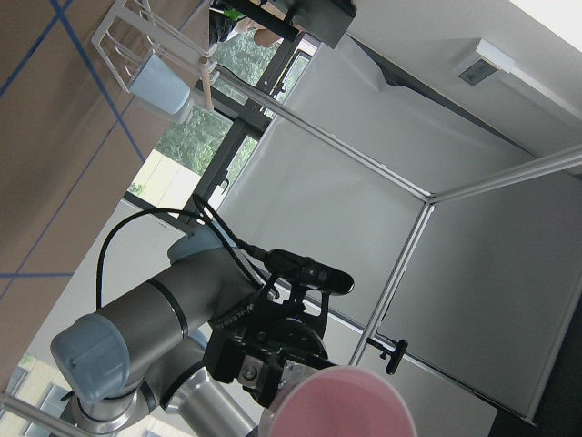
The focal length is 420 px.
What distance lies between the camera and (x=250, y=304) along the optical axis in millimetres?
455

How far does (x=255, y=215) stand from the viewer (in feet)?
8.858

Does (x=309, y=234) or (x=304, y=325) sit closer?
(x=304, y=325)

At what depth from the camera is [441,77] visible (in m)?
2.866

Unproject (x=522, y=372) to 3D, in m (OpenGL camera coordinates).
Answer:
(1.548, -1.017, -2.826)

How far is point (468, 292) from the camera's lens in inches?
112.16

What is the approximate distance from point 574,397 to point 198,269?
9.644 ft

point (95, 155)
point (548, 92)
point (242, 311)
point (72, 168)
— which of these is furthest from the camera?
point (548, 92)

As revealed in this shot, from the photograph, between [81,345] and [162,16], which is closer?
[81,345]

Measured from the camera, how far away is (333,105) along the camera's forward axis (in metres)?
2.944

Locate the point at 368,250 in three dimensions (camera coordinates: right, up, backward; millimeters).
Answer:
(510, -197, -2793)

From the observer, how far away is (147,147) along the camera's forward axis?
1279 millimetres

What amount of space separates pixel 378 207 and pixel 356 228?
21.4cm

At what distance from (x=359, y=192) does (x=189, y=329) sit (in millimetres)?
2447

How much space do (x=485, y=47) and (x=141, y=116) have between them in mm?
2097

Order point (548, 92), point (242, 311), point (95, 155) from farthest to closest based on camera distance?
point (548, 92) > point (95, 155) > point (242, 311)

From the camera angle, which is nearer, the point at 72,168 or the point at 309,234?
the point at 72,168

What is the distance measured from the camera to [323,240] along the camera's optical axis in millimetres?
2750

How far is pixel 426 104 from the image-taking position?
3.037 m

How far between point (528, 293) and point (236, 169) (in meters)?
2.170

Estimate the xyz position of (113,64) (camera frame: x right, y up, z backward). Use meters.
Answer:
(-0.330, 0.290, -0.781)

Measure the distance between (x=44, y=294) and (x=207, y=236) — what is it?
2.762 ft

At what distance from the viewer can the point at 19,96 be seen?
0.579 meters
